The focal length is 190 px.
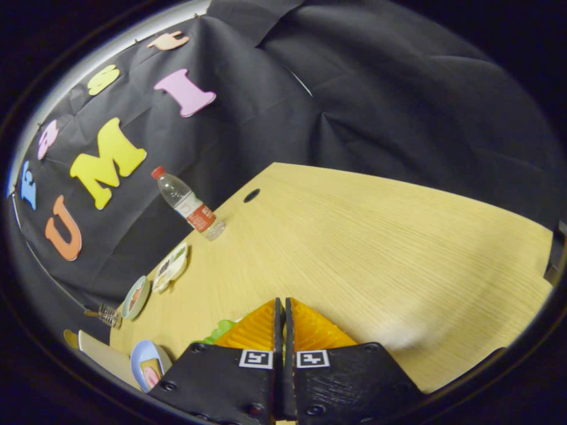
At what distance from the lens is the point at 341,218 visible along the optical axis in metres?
0.226

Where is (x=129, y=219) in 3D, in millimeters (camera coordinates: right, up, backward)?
(-675, -30, -620)

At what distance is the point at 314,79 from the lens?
58.6 cm

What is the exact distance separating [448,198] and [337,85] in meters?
0.670

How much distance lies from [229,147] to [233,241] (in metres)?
0.543

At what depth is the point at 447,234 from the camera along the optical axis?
0.119m

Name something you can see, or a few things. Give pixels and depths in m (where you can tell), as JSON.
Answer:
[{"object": "black cloth wall", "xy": [380, 88], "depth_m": 0.419}, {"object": "white plate", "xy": [171, 268], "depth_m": 0.431}, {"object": "green-rimmed plate", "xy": [135, 297]}, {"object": "small wire rack", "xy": [109, 316]}, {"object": "blue-rimmed plate", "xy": [147, 363]}, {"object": "clear plastic water bottle", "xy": [186, 203]}]

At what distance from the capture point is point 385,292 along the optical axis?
0.125m

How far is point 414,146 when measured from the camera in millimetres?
504

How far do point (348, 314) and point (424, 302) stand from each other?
0.065 metres

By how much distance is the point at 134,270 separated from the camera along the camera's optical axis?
65.9 cm

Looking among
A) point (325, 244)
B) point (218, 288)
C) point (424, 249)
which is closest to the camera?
point (424, 249)

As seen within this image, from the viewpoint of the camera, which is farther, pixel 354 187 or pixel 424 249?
pixel 354 187

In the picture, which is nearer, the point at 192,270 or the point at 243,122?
the point at 192,270

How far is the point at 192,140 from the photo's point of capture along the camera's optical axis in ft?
2.161

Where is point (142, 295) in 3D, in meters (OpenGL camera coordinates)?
(-0.423, -0.278, -0.389)

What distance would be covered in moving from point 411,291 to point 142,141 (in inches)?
36.33

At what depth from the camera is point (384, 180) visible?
228 mm
